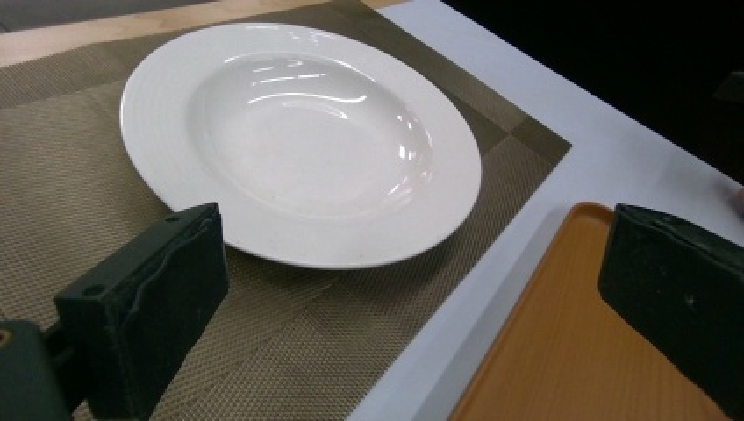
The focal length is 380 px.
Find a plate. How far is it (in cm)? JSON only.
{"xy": [285, 125], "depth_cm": 26.5}
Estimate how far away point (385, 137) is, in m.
0.281
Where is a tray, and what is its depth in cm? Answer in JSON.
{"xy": [572, 367], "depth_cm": 21.0}
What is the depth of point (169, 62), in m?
0.230
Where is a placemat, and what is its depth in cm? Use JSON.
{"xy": [311, 328], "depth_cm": 18.8}
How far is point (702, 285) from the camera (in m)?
0.068
